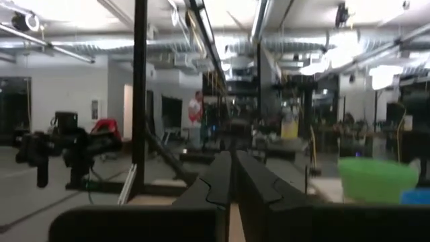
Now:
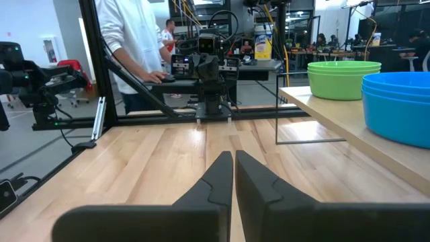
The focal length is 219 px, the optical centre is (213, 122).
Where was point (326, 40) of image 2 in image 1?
[353, 119]
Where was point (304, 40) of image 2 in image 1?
[330, 116]
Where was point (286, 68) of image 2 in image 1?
[313, 148]
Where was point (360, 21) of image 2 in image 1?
[388, 104]
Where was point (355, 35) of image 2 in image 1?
[384, 116]
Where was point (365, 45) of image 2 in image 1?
[396, 127]
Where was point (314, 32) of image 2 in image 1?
[340, 111]
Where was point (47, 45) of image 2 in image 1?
[93, 105]
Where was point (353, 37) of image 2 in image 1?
[381, 119]
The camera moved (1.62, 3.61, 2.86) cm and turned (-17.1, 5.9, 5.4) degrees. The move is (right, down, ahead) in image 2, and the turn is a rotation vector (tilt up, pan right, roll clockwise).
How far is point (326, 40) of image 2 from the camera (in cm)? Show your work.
In image 1: (353, 119)
Lens distortion: small
Without the rotation = (353, 119) rotated by (17.1, -5.9, -5.4) degrees = (326, 41)
Disparity in y = 41 - 40 = 1 px, too small to triangulate
Estimated depth ≈ 482.7 cm
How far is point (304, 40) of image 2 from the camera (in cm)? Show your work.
In image 1: (330, 116)
Lens distortion: small
Without the rotation = (330, 116) rotated by (17.1, -5.9, -5.4) degrees = (304, 40)
Disparity in x = 304 - 304 = 0 px, too small to triangulate
Estimated depth ≈ 495.5 cm
